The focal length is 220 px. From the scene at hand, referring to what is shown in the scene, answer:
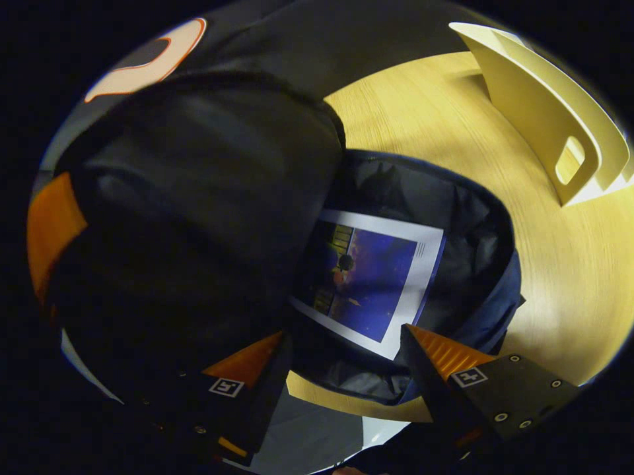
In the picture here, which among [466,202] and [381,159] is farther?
[381,159]

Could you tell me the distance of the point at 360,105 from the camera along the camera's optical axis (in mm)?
363

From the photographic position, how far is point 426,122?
0.263m

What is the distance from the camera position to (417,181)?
0.707 feet

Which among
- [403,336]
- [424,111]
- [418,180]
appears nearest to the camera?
[403,336]

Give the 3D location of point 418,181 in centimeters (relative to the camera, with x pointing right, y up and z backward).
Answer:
(11.5, 7.4, -21.5)

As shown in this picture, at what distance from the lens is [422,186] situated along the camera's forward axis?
21.3 centimetres

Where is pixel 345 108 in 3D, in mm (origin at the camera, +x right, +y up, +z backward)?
(56, 330, -388)

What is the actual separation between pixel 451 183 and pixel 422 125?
0.165 meters

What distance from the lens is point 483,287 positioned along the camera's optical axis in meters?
0.166

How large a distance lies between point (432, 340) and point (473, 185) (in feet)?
0.588

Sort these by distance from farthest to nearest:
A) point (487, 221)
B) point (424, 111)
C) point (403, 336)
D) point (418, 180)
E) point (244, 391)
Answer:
1. point (424, 111)
2. point (418, 180)
3. point (487, 221)
4. point (403, 336)
5. point (244, 391)

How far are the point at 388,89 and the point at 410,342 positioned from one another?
0.486 meters

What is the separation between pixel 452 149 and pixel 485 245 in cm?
17.0

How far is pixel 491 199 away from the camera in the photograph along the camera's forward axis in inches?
6.25

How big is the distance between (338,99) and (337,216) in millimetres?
366

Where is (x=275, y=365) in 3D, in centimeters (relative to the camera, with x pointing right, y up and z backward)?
(-2.5, -7.9, -9.5)

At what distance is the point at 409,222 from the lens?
0.233 m

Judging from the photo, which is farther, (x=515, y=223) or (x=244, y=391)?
(x=515, y=223)

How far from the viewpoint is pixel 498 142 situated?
18.1cm

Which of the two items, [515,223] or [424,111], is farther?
[424,111]

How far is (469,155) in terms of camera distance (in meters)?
0.216

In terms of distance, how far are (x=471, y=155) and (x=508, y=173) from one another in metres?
0.061
